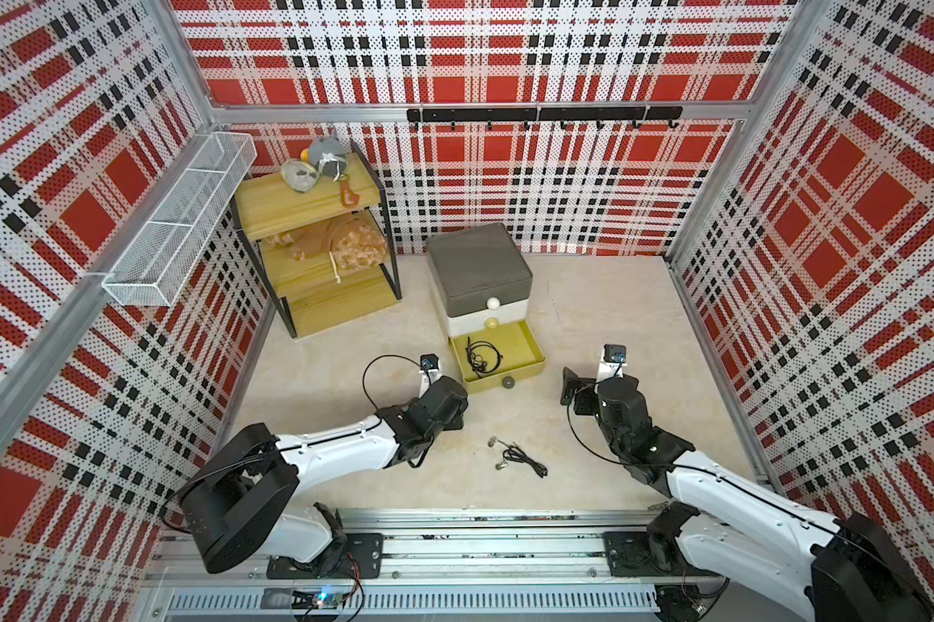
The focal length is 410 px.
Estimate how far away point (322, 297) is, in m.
1.136
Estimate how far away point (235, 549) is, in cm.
41.9
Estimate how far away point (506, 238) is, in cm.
100.2
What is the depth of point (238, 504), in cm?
42.8
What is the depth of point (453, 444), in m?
0.880
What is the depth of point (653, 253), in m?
1.273
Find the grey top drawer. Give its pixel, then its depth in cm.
(477, 267), 92.6 cm
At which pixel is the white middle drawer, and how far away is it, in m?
(469, 320), 0.929 m
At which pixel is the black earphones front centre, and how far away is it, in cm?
(513, 453), 86.7 cm
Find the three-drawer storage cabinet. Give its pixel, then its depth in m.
(483, 283), 0.894 m
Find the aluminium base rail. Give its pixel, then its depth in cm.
(491, 562), 75.1 cm
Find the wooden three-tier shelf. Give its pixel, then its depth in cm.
(319, 232), 91.3 cm
